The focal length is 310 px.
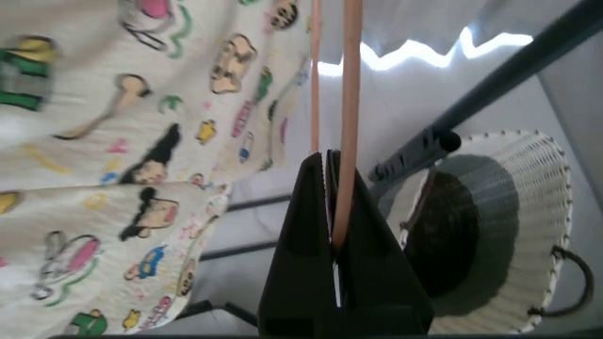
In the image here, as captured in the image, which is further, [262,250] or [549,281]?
[262,250]

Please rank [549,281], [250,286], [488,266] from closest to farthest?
[549,281], [488,266], [250,286]

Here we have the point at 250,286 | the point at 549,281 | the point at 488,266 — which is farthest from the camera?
the point at 250,286

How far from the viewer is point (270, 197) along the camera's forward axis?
41.66 inches

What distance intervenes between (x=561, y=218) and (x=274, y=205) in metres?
0.758

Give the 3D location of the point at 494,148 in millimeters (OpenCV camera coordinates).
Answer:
(456, -52, 713)

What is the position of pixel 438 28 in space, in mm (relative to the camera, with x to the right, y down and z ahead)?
(436, -448, 955)

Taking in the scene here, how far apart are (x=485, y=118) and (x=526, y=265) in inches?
25.10

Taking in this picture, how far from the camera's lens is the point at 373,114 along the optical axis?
110.3 centimetres

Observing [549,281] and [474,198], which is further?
[474,198]

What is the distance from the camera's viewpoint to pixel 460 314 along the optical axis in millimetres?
675

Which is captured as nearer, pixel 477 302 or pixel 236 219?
pixel 477 302

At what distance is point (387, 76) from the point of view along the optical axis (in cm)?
111.3

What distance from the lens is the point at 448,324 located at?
0.639 m

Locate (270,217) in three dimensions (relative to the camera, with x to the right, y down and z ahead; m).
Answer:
(-0.100, 0.162, 1.047)

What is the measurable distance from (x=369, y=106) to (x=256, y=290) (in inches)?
29.28

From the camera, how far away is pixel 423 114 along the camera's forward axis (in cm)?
110.6

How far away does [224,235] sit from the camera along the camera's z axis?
3.380 ft

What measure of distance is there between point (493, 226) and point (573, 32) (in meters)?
0.754

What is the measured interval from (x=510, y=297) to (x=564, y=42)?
631 mm

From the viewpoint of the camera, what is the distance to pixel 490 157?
76.3 cm

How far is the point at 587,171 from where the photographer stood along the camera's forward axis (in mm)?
1044

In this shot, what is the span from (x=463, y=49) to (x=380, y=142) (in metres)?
0.474
